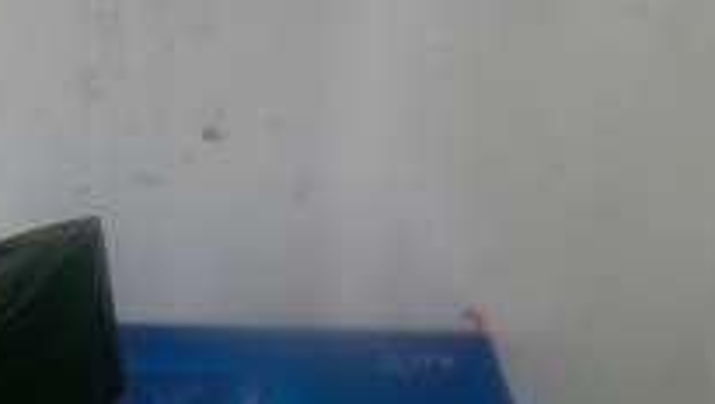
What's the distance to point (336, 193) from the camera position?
That's 31 centimetres.

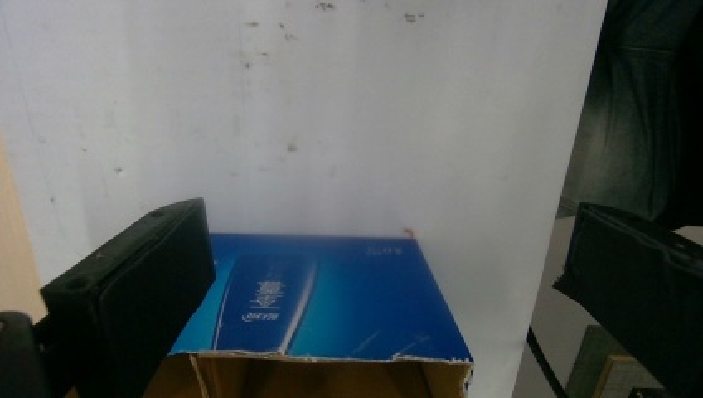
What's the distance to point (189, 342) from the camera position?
That's 20 centimetres.

